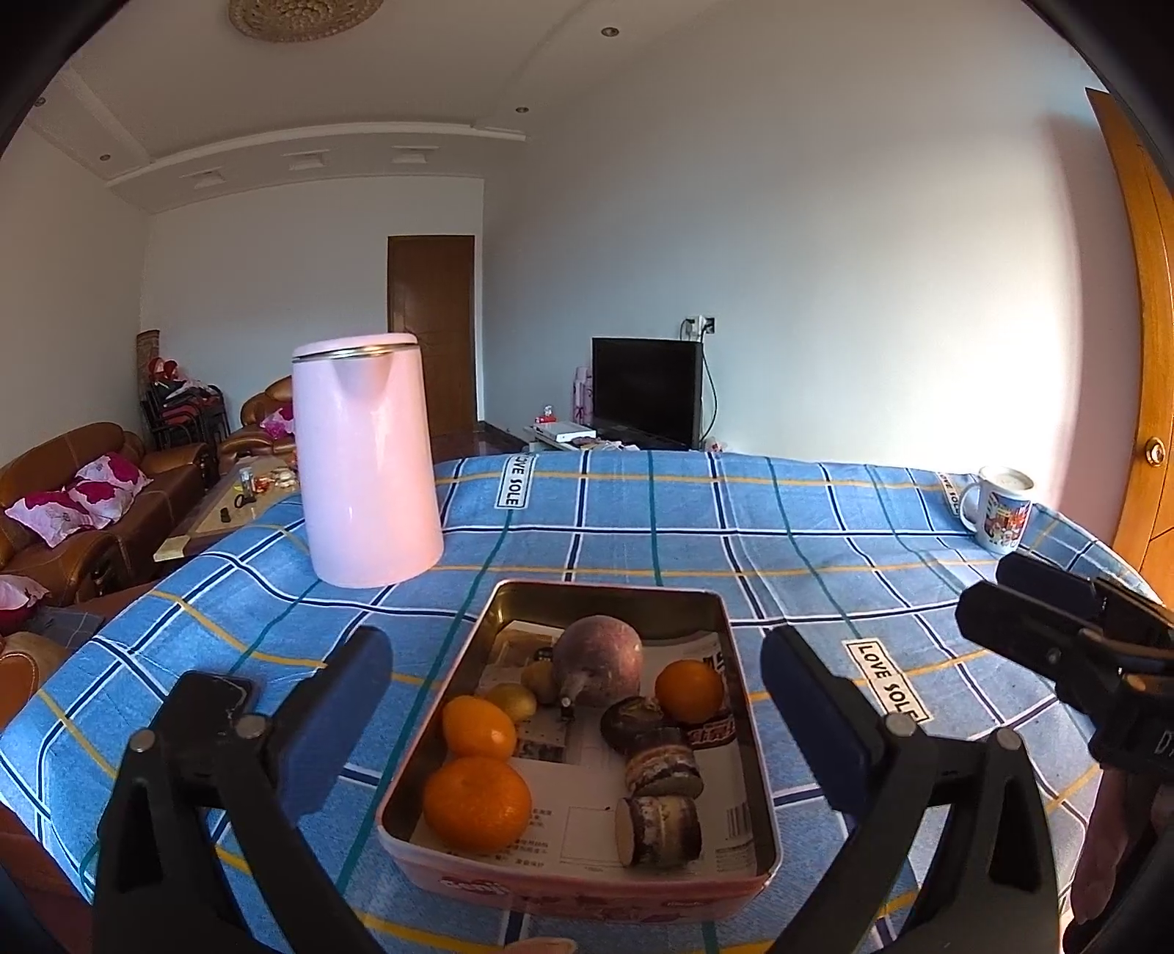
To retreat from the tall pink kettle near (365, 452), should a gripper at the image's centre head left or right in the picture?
Right

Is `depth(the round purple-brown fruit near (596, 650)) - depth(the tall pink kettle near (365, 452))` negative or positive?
Negative

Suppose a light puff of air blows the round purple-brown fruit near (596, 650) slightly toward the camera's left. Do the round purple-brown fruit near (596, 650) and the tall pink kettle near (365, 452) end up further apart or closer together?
Closer together

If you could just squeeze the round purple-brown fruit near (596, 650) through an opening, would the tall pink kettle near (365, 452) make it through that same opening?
No

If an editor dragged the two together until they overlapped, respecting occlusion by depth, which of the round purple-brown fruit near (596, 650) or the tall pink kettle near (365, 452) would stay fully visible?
The round purple-brown fruit

